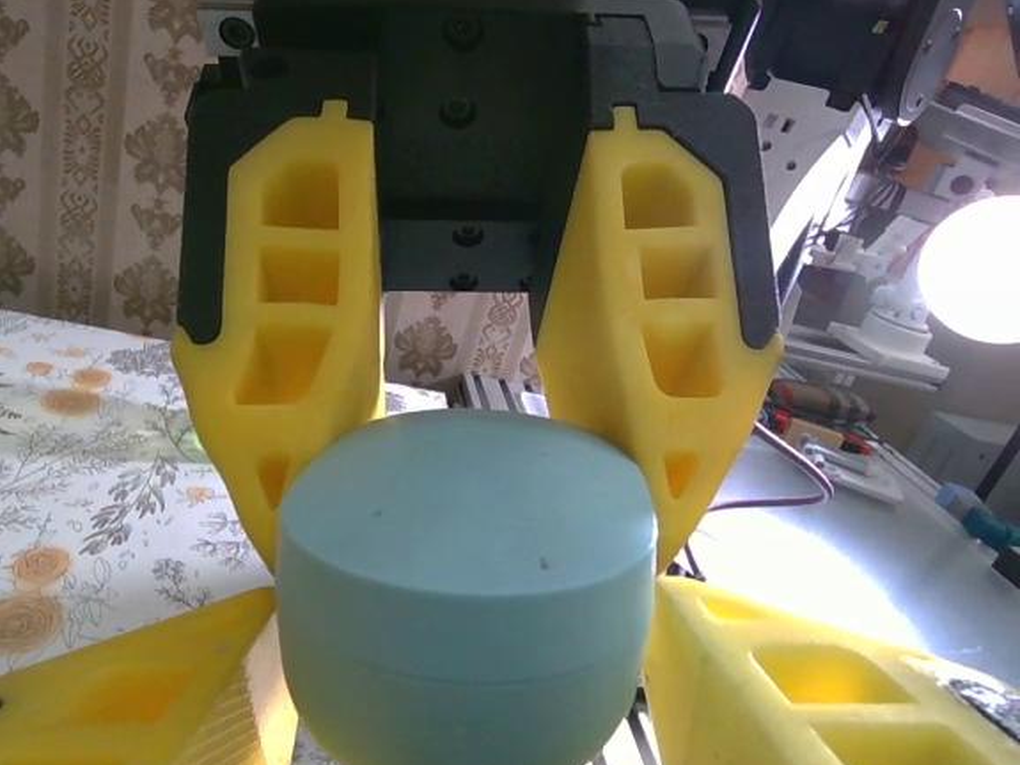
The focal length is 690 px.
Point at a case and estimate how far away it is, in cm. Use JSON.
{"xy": [467, 591], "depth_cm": 5.6}
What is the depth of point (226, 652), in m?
0.071
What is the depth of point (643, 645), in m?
0.067
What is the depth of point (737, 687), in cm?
6.3
